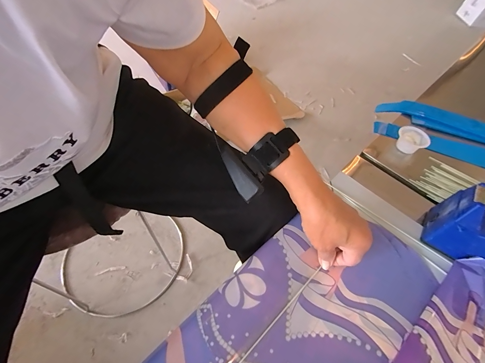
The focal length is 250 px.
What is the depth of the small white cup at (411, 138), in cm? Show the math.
Opposite edges: (396, 142), (431, 142)
Real size: about 6.6 cm
Size in pixels = 431 - 396 = 35 px
Distance = focal length * real size / size in pixels = 250 * 6.6 / 35 = 47.1 cm
